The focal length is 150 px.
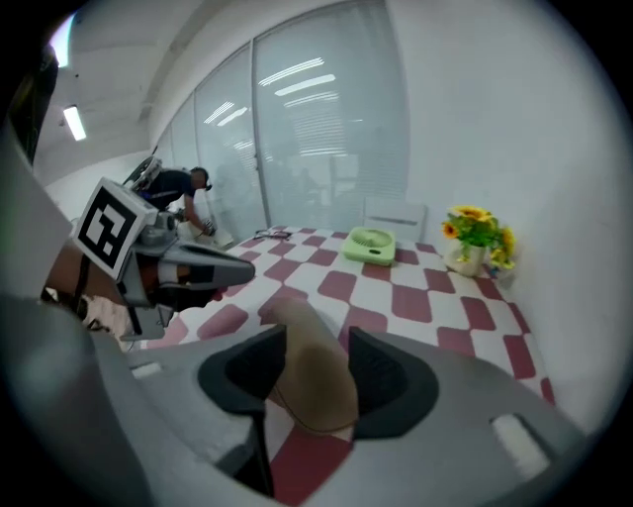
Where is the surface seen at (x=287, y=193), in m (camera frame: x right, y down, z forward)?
(-0.242, -0.461, 1.089)

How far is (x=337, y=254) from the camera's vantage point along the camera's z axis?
0.389 meters

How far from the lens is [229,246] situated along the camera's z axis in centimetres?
160.7

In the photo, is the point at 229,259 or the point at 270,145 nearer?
the point at 229,259

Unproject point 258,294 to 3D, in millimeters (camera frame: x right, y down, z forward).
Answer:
(-114, 78, 267)

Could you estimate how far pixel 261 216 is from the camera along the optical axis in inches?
51.60

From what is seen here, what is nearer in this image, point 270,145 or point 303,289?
point 303,289

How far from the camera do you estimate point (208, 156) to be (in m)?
1.277

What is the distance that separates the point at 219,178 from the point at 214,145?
368 mm

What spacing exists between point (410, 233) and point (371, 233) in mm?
527

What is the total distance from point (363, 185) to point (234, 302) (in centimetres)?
87.6

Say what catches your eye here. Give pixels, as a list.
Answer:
- case [315, 375]

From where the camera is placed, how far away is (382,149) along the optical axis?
0.689 meters

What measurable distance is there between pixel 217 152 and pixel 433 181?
187.1 cm

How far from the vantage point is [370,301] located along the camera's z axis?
0.242 m

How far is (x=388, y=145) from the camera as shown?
0.666 metres

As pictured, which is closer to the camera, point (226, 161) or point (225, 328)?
point (225, 328)

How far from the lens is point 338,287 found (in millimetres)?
278
